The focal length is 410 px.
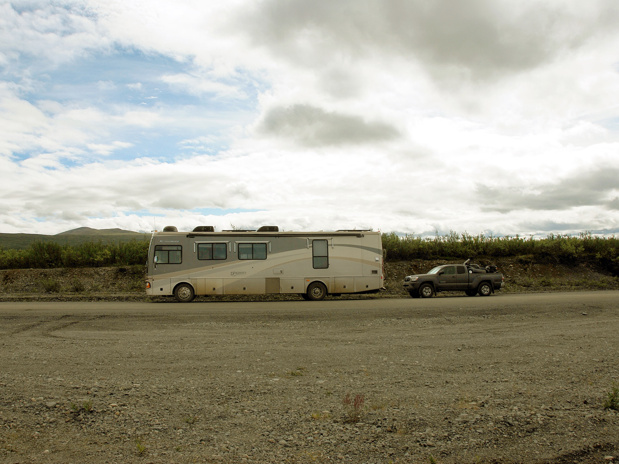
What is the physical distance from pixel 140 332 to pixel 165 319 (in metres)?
2.00

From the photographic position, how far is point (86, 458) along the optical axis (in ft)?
12.3

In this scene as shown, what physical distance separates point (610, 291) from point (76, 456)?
2565 cm

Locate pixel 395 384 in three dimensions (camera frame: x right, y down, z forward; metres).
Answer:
(1.22, 2.18, 5.99)

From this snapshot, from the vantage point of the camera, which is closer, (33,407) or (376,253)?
(33,407)

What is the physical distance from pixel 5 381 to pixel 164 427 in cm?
312

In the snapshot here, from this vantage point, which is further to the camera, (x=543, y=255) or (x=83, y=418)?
(x=543, y=255)

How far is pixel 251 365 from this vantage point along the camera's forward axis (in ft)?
22.7

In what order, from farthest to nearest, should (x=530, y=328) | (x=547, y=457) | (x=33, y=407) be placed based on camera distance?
(x=530, y=328) → (x=33, y=407) → (x=547, y=457)

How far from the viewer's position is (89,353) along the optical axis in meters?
7.59

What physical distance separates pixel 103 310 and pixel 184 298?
177 inches

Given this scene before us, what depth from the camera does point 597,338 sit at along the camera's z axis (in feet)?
30.7

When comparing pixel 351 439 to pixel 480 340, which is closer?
pixel 351 439

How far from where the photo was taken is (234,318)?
40.4ft

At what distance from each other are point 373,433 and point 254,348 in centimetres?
422

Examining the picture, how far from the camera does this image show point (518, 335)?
31.7 feet

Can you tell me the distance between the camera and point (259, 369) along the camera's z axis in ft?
21.9

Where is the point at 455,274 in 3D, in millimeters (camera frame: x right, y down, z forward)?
(7148, 2108, 20581)

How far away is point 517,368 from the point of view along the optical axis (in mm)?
6883

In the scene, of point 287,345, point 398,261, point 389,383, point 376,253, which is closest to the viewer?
point 389,383

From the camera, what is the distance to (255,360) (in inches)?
286

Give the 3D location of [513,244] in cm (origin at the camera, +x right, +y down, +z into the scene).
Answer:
(1605, 104, 3331)

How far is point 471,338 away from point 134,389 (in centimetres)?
709
